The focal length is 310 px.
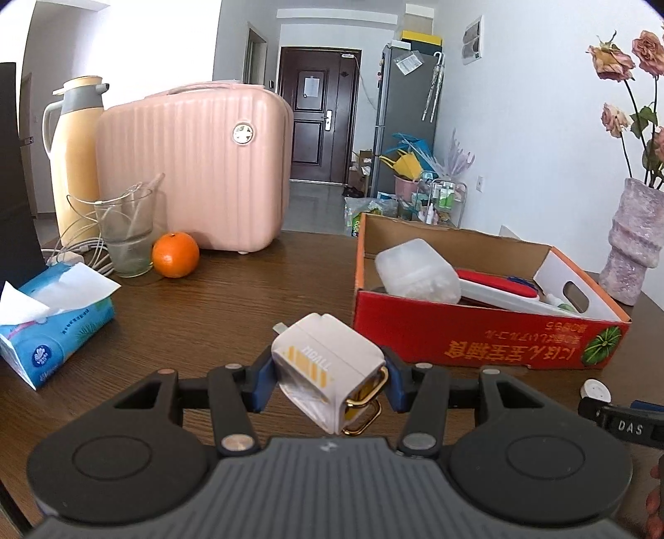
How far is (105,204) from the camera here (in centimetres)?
30.5

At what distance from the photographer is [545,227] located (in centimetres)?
100.7

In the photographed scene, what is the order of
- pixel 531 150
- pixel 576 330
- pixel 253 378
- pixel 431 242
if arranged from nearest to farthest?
pixel 253 378
pixel 576 330
pixel 431 242
pixel 531 150

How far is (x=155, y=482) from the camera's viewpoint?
0.136ft

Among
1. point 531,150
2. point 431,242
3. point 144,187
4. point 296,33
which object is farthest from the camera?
point 296,33

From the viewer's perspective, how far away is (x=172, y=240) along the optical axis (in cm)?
35.2

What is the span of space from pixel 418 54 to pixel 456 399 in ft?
10.15

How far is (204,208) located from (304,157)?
4395 mm

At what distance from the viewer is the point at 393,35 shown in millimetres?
3378

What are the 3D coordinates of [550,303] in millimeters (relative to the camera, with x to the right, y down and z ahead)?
(307, 38, 351)

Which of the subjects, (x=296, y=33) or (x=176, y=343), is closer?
(x=176, y=343)

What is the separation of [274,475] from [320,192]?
13.818 feet

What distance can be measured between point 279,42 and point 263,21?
806 millimetres

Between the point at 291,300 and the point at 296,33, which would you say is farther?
the point at 296,33

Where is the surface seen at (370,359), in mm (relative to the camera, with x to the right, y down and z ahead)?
(16, 32, 118)

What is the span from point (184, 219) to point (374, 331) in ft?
1.02

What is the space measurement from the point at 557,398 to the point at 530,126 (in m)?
1.35

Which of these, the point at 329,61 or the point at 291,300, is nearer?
the point at 291,300

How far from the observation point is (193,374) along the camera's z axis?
0.23 meters

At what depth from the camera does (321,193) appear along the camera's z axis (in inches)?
158.83

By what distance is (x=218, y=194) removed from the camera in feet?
1.26

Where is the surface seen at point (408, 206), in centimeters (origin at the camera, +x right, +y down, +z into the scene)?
(61.0, -54.4, 233.8)

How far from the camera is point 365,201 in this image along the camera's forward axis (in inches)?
106.37
